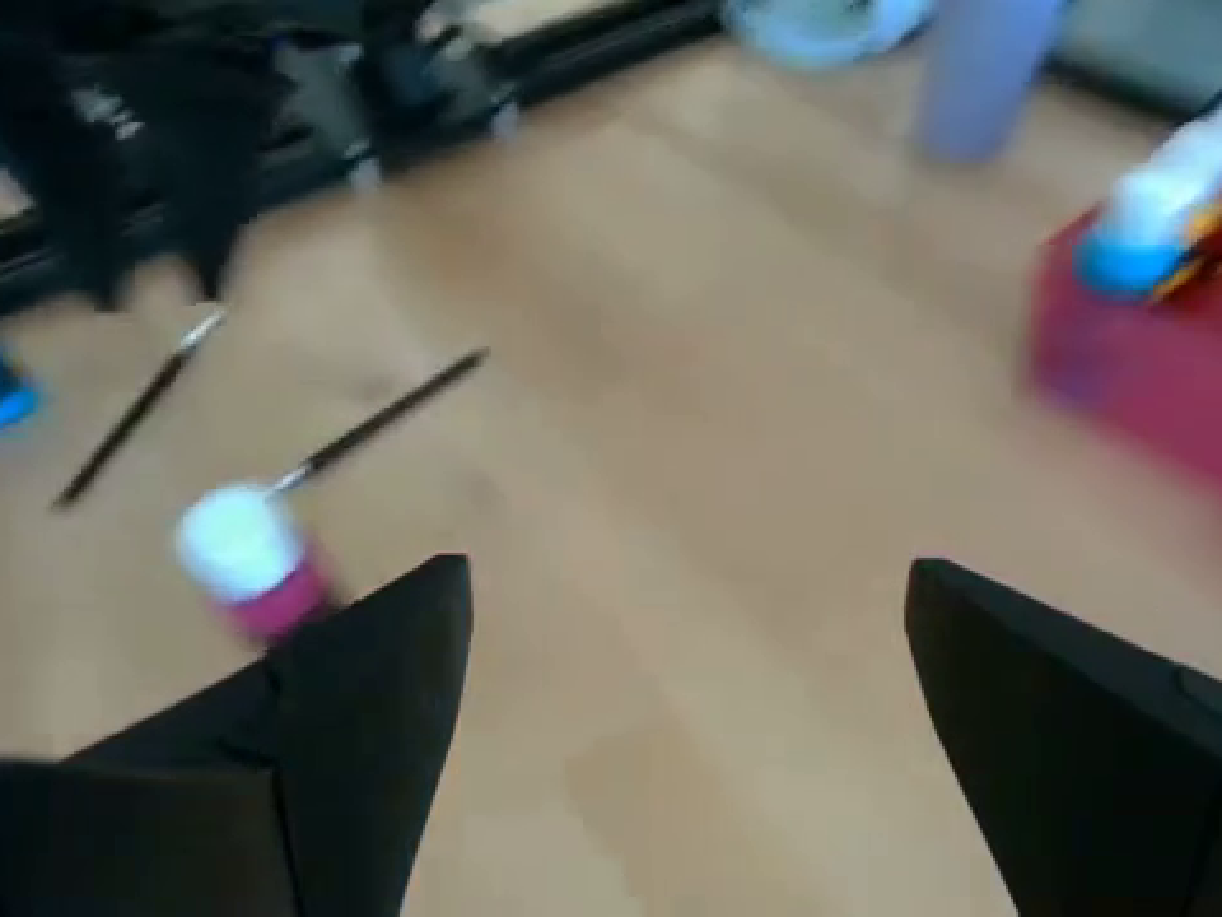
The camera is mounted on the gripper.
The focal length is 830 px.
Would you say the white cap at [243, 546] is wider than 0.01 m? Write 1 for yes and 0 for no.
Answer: 1
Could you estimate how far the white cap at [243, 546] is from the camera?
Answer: 233 mm
